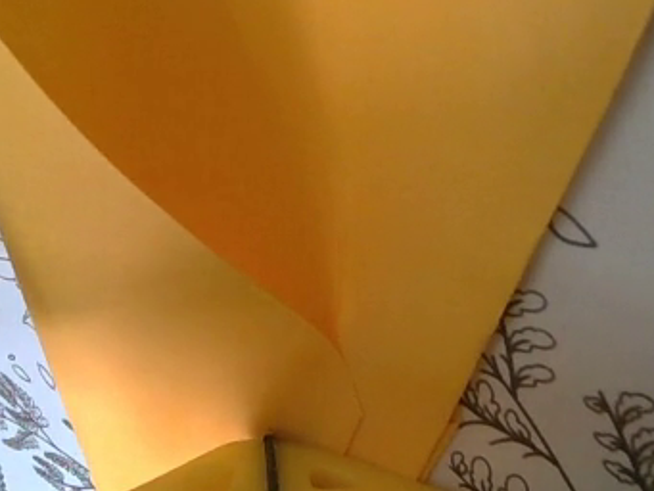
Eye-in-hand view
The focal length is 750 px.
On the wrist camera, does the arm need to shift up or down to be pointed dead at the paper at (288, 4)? up
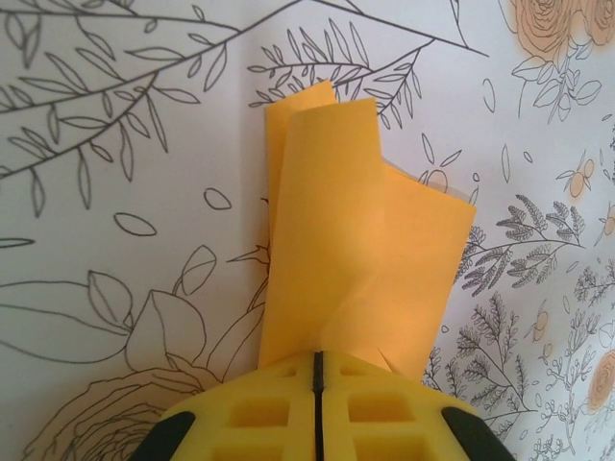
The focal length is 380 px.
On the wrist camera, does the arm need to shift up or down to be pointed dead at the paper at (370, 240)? up
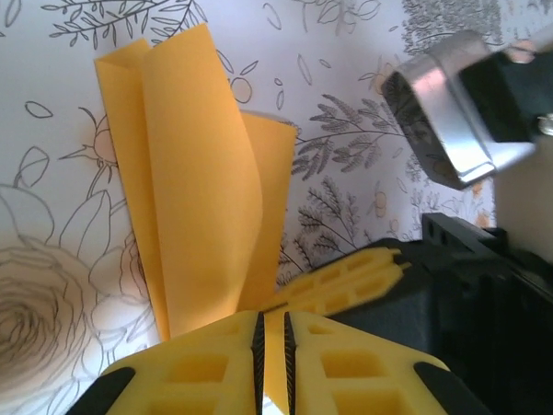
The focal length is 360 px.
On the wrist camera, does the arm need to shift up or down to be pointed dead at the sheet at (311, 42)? up
